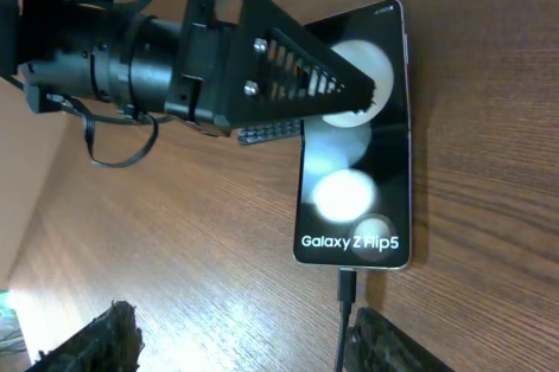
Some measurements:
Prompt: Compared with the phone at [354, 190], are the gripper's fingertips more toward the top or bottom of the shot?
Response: bottom

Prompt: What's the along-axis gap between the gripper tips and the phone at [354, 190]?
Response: 14.6 centimeters

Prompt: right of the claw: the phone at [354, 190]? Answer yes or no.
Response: yes

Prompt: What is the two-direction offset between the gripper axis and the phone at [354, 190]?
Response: 6.6 centimeters to the right; 3.3 centimeters down

